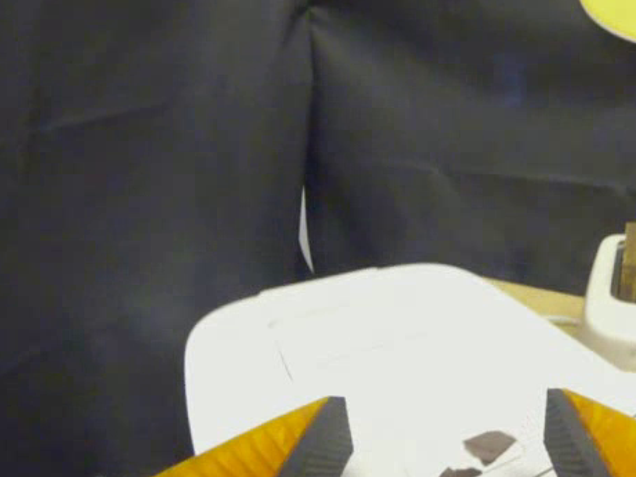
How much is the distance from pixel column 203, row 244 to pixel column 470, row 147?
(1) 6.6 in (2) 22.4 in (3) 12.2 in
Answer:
(2)
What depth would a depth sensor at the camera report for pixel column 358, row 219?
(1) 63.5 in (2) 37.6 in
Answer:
(2)
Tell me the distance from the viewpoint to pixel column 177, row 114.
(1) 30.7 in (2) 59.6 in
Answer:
(1)
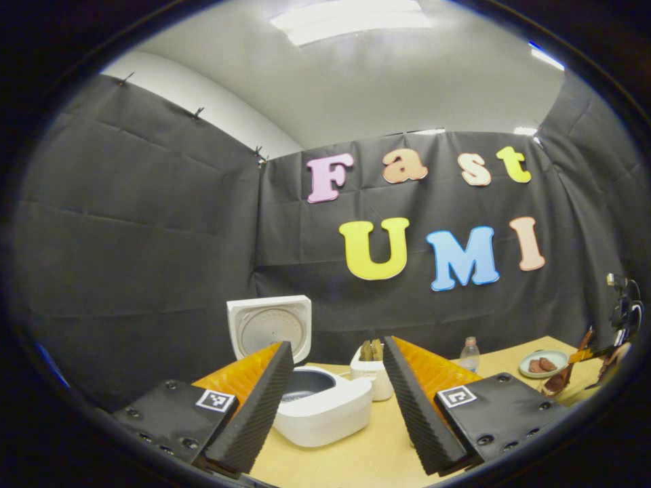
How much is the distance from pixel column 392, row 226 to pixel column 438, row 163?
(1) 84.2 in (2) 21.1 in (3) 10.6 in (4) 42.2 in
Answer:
(2)
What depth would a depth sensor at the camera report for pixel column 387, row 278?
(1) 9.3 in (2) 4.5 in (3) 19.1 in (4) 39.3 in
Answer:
(4)
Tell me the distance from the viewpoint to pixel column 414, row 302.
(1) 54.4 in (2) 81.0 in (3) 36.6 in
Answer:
(3)
